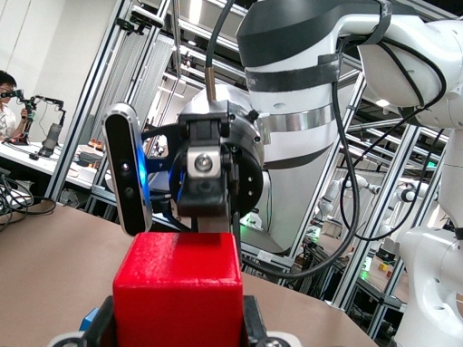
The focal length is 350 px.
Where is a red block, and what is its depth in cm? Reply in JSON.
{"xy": [178, 294], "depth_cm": 13.2}
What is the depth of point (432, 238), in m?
0.680
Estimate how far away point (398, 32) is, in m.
0.429
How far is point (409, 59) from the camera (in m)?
0.454
